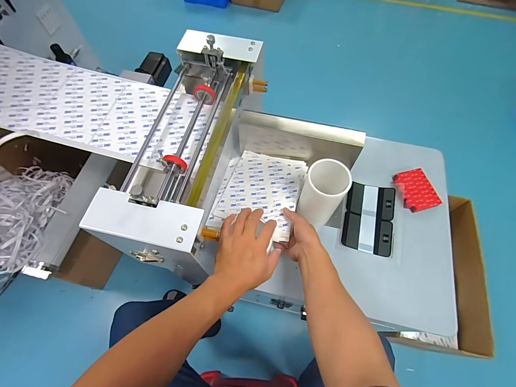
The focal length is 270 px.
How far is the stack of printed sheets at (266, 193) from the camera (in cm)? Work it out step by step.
Edges: (218, 190), (296, 207)
True size ≈ 20.0 cm
Size in pixels = √((296 − 218)² + (207 − 190)²) = 80 px
Depth = focal length × true size ÷ size in pixels = 270 × 20.0 ÷ 80 = 67.5 cm
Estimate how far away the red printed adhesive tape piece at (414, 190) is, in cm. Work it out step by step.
Edges: (406, 170), (425, 210)
True size ≈ 11.5 cm
Size in pixels = √((425 − 406)² + (210 − 170)²) = 44 px
Depth = focal length × true size ÷ size in pixels = 270 × 11.5 ÷ 44 = 70.6 cm
